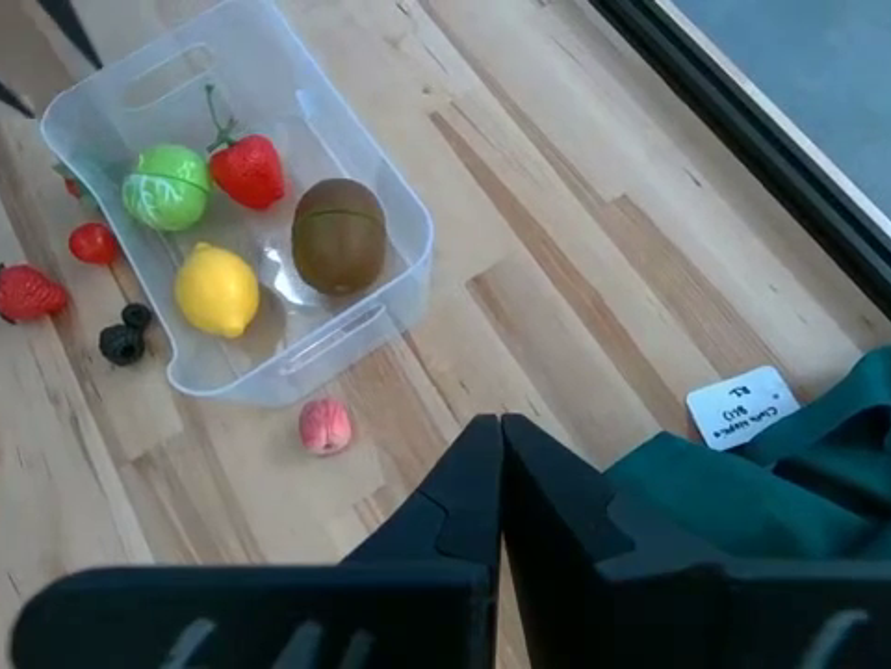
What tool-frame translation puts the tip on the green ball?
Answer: 6.9 inches left, then 0.5 inches up, then 10.6 inches forward.
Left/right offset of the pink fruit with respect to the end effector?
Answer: 2.9 inches left.
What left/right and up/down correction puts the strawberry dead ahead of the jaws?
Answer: 5.0 inches left, then 0.8 inches up.
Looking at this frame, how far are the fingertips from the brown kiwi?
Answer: About 9.6 inches.
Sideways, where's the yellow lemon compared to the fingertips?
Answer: 5.3 inches left.
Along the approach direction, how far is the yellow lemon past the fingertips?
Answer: About 8.9 inches.
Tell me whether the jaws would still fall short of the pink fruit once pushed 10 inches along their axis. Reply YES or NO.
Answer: NO.
